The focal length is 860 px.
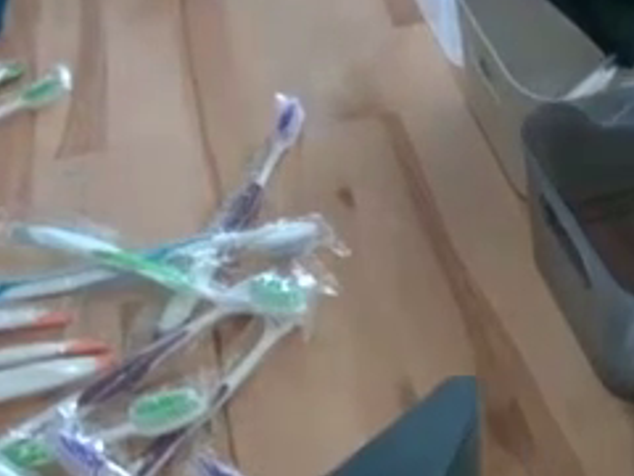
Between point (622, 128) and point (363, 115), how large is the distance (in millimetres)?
183

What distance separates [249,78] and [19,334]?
0.750 feet

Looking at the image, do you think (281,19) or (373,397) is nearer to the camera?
(373,397)

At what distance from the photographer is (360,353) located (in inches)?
16.89

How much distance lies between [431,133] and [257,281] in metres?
0.16

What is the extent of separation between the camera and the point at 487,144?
20.67 inches

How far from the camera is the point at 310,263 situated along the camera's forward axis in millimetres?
474

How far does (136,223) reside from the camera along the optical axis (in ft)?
1.69

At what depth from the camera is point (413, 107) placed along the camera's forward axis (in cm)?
56.0

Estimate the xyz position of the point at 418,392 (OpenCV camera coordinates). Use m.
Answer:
(0.049, 0.073, 0.407)

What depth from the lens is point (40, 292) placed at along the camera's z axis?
0.49 meters

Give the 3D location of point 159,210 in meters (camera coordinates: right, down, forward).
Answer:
(-0.085, -0.015, 0.522)

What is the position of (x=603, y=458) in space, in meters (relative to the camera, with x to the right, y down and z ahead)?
(0.128, 0.099, 0.367)

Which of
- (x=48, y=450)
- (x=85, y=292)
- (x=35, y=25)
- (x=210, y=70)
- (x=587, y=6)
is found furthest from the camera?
(x=35, y=25)

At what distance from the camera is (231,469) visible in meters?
0.39

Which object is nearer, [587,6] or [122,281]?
[587,6]

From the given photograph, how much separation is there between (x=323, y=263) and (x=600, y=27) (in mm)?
196

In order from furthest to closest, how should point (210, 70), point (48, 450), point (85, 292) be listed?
1. point (210, 70)
2. point (85, 292)
3. point (48, 450)

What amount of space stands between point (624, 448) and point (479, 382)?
7.6 centimetres

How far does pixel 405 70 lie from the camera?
589 mm

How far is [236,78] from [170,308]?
204 millimetres

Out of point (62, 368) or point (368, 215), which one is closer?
point (62, 368)

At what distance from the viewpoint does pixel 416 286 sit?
1.491 ft
